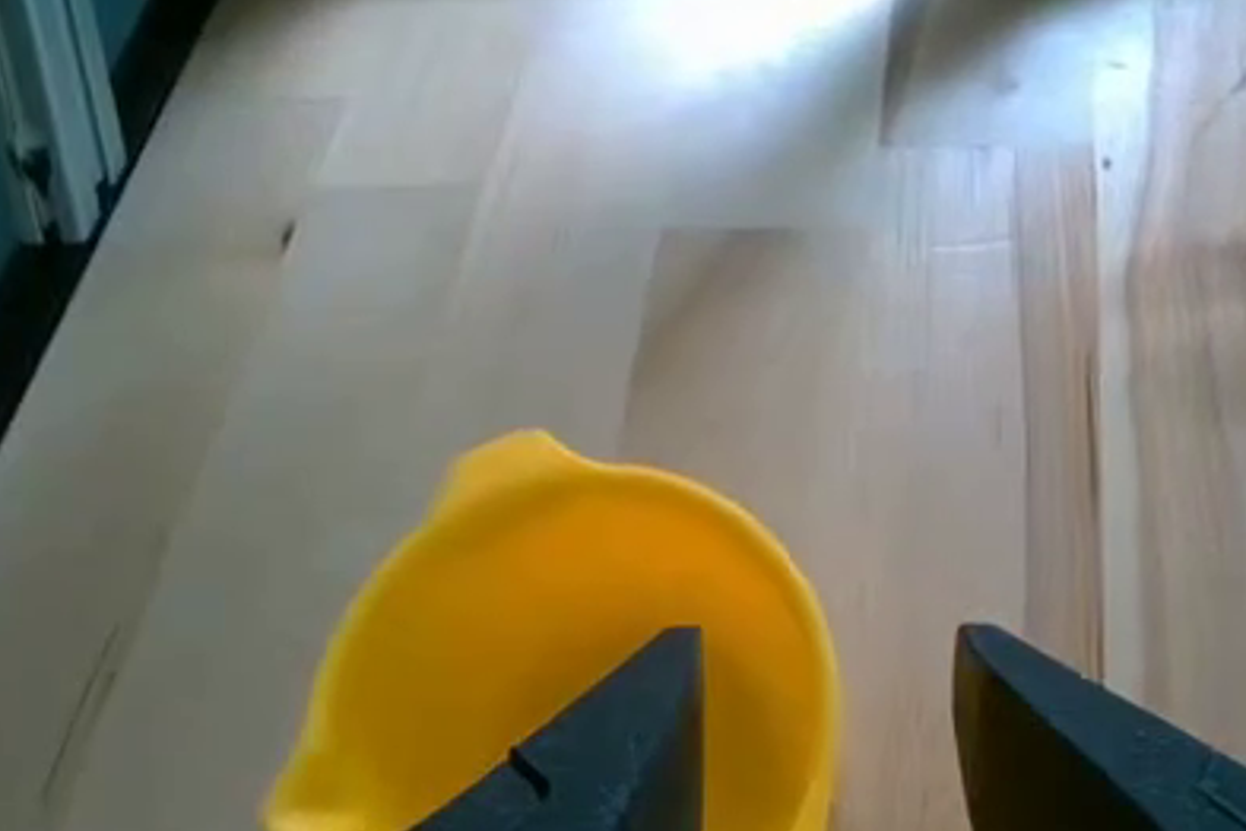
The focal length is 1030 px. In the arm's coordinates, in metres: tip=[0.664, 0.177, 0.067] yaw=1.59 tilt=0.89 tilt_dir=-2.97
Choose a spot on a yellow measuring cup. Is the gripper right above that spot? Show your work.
Yellow measuring cup: at (575, 553)
Spot straight below the gripper: (883, 797)
Gap right in the picture ≈ -0.040 m
Gap up in the picture ≈ 0.029 m
Picture right, in the arm's axes = (cos(yaw), sin(yaw)) = (cos(1.59), sin(1.59)) = (-0.019, 1.000)
Picture up, in the arm's axes = (-sin(yaw), cos(yaw)) = (-1.000, -0.019)
Move = gap right × picture right + gap up × picture up = -0.040 × (-0.019, 1.000) + 0.029 × (-1.000, -0.019) = (-0.028, -0.041) m
Goal = tip + move = (0.664, 0.177) + (-0.028, -0.041) = (0.636, 0.136) m
Length of the move = √((-0.028)² + (-0.041)²) = 0.050 m
Lined up (within 0.02 m)? 0.050 ≥ 0.02, so no
